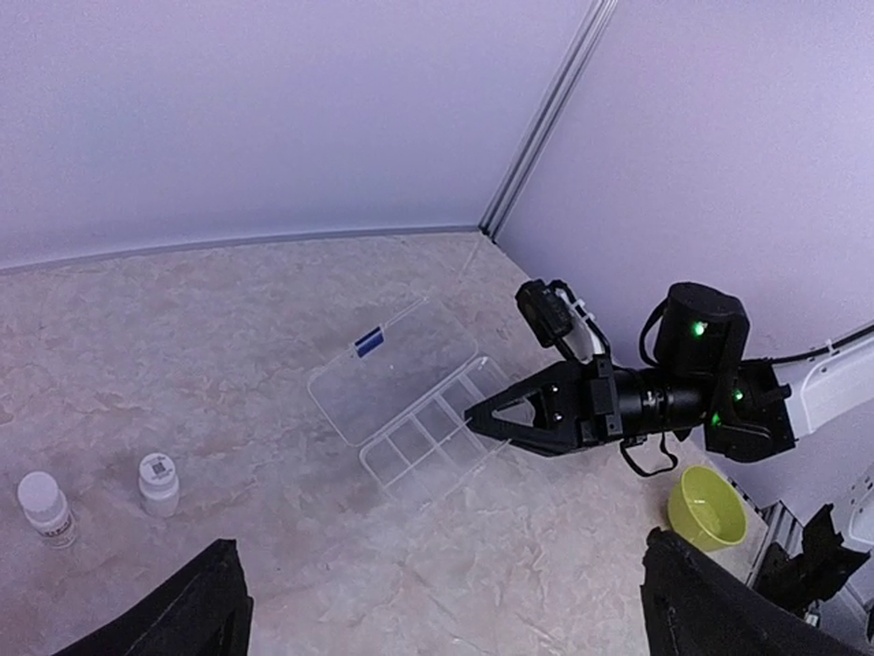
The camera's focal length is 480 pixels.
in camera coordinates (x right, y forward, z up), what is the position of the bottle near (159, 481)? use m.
[-0.184, 0.271, -0.101]
